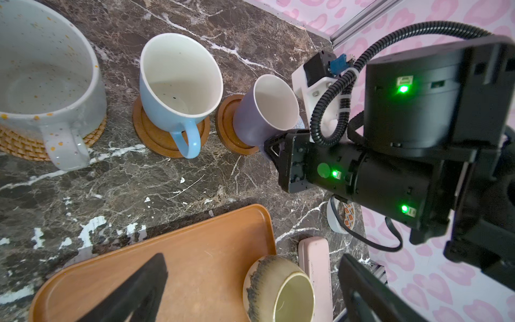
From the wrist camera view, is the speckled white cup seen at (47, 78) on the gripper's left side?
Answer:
yes
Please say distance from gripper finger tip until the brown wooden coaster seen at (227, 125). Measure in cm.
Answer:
Around 25.7 centimetres to the brown wooden coaster seen at (227, 125).
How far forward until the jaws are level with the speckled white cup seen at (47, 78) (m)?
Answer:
That'd be 0.160 metres.
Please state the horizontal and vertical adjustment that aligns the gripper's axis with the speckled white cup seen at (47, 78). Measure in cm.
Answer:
To center the speckled white cup seen at (47, 78) on the tool axis, the gripper moves 22.5 centimetres left and 7.5 centimetres up.
